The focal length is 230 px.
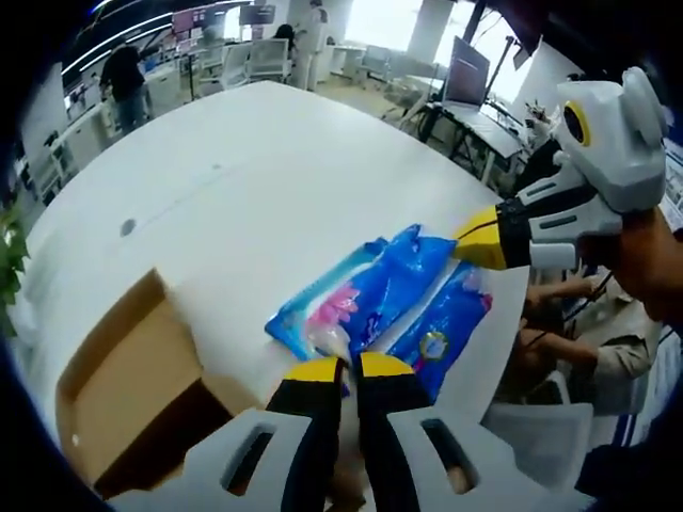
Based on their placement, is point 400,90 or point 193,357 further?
point 400,90

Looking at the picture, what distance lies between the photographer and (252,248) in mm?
280

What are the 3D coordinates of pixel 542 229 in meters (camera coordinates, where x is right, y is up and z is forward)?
(0.116, 0.015, 0.098)

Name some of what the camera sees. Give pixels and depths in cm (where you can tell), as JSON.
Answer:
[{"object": "seated person", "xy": [576, 320]}, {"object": "long blue soft pack", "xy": [376, 286], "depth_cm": 12.7}, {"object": "open brown cardboard shoe box", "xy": [112, 384]}]

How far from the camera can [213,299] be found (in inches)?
9.13

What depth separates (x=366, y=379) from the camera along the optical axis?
0.245ft

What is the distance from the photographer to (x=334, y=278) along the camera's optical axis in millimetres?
238

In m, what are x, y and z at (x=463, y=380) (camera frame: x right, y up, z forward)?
(0.146, -0.162, 0.229)

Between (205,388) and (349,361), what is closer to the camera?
(349,361)

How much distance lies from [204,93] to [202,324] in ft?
8.24

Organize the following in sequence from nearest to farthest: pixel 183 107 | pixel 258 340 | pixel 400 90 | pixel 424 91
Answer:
pixel 258 340 < pixel 183 107 < pixel 424 91 < pixel 400 90

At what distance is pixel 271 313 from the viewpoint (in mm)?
239

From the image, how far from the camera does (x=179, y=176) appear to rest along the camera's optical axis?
0.33 metres

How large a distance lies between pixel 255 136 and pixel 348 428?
0.57 m

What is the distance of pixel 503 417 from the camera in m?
0.18

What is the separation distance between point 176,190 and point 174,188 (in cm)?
1.1

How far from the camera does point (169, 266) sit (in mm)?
238

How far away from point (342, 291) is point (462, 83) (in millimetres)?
775
